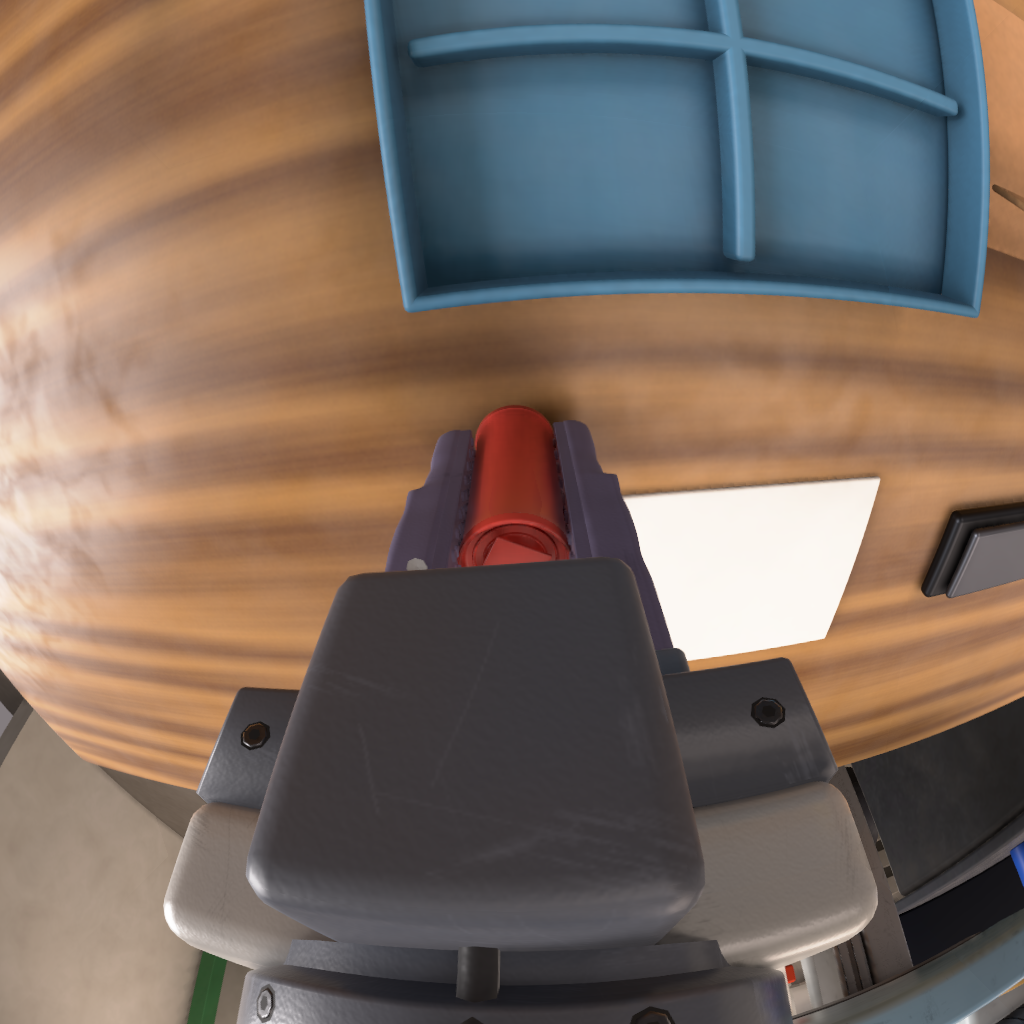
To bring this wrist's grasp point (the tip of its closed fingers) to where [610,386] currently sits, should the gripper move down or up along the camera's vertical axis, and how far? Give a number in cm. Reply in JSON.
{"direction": "up", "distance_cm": 2.1}

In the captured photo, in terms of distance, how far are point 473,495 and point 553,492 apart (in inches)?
0.82

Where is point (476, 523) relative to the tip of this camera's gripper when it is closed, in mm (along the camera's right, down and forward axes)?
(-9, 24, -50)

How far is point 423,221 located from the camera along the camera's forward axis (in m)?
0.120

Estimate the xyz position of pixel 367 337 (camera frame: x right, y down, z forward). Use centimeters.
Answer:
(-4.8, -5.7, 15.6)

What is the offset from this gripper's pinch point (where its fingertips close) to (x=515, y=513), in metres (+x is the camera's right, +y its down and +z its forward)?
(0.000, 0.021, -0.055)

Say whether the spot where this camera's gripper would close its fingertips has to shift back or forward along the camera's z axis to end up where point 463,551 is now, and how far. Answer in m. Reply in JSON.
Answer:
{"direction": "back", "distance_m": 0.052}

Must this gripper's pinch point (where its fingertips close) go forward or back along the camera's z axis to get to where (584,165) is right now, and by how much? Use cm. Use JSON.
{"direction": "back", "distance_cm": 5.6}

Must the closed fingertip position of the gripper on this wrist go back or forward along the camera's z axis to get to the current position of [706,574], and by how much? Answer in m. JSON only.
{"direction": "forward", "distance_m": 0.039}

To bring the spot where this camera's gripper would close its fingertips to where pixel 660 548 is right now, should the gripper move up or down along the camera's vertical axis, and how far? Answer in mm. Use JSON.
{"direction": "down", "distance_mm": 36}

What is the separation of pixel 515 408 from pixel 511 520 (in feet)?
0.218

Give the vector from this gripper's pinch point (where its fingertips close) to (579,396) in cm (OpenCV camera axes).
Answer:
(2.2, -1.8, 0.1)

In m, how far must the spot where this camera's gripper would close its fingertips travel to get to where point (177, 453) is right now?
0.140

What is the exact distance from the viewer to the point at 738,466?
0.182m

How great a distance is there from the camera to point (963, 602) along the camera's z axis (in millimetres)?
229

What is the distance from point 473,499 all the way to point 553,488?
0.069ft

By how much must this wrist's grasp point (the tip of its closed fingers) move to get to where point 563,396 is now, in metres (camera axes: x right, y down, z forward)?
(0.017, -0.018, 0.001)

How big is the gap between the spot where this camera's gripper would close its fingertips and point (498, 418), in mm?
11

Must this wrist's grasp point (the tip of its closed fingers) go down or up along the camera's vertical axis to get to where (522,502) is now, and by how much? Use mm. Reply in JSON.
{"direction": "down", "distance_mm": 19}

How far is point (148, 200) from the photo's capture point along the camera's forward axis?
4.83 inches
